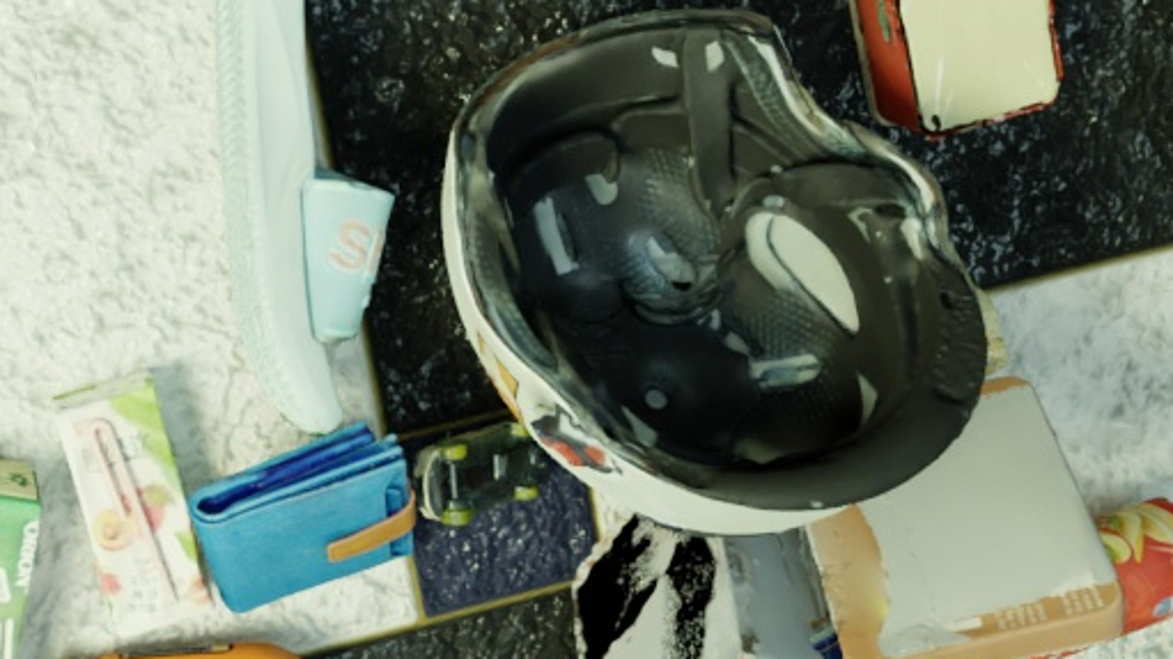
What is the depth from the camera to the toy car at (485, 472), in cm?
107.1
